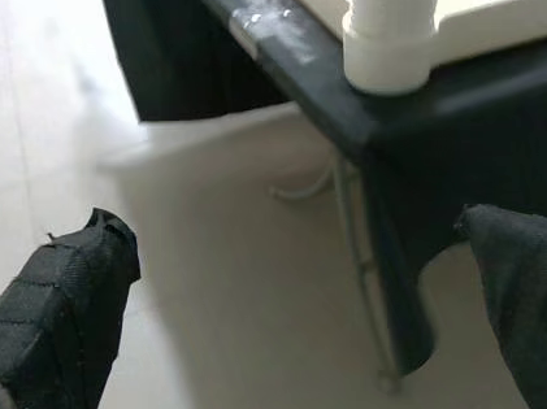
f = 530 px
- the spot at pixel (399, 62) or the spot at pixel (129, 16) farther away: The spot at pixel (129, 16).
